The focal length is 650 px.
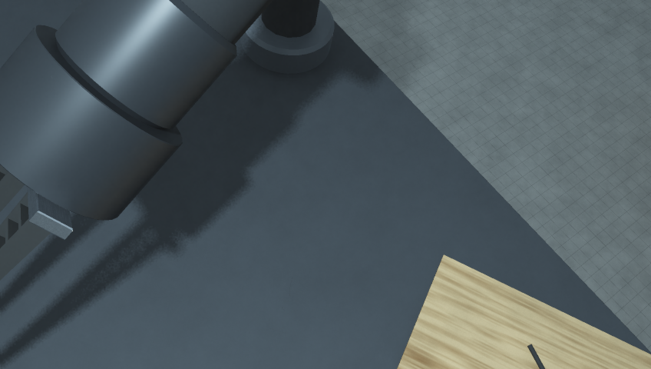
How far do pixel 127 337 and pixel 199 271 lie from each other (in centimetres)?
7.7

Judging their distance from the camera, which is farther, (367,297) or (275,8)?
(275,8)

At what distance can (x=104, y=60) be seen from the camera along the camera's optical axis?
26.4cm

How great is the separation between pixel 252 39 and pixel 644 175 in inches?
47.54

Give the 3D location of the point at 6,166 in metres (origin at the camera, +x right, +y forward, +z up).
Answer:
(-0.129, 0.263, 0.007)

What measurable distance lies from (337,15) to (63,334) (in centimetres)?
130.3

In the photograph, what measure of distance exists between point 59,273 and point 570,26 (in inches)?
63.16

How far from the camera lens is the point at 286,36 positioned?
2.148 ft

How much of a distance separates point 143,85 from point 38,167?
0.174ft

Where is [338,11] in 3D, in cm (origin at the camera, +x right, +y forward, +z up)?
(3.2, 167.1, 44.2)

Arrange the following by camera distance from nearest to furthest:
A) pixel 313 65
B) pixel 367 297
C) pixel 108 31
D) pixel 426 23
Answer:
1. pixel 108 31
2. pixel 367 297
3. pixel 313 65
4. pixel 426 23

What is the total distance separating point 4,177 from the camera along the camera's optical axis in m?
0.319

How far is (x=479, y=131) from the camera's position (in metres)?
1.528

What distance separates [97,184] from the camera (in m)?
0.275

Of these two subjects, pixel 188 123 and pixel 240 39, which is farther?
pixel 240 39

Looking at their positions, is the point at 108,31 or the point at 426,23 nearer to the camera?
the point at 108,31

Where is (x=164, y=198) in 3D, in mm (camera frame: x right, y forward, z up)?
(-143, 578, -13)

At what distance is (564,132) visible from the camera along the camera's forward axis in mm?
1564

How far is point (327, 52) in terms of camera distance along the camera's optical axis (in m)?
0.685

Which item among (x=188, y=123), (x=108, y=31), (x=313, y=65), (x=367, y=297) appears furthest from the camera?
(x=313, y=65)

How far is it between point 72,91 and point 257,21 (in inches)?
16.68

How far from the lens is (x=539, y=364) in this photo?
0.540m

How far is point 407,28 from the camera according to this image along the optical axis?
5.496 feet
